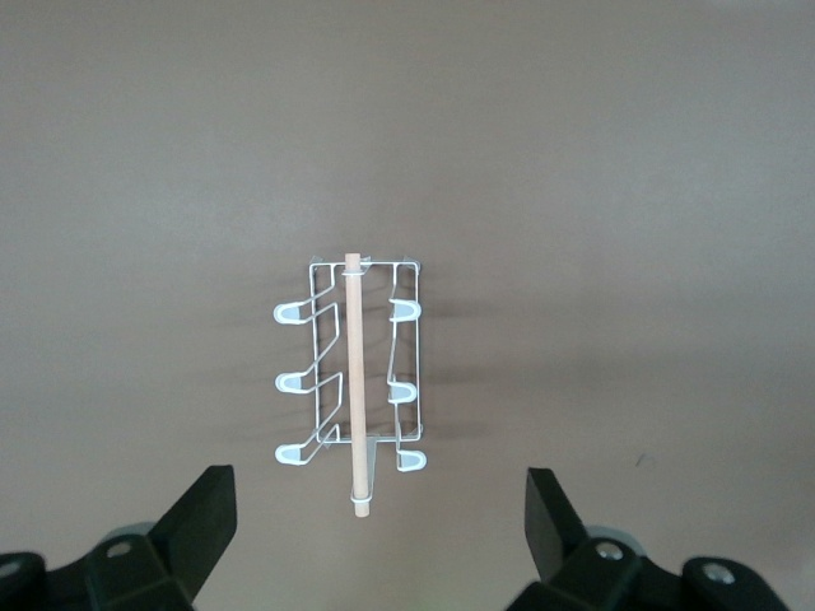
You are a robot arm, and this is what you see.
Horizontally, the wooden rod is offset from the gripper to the left.
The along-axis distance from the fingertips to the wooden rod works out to 28.1 cm.
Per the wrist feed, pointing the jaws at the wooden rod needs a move up.
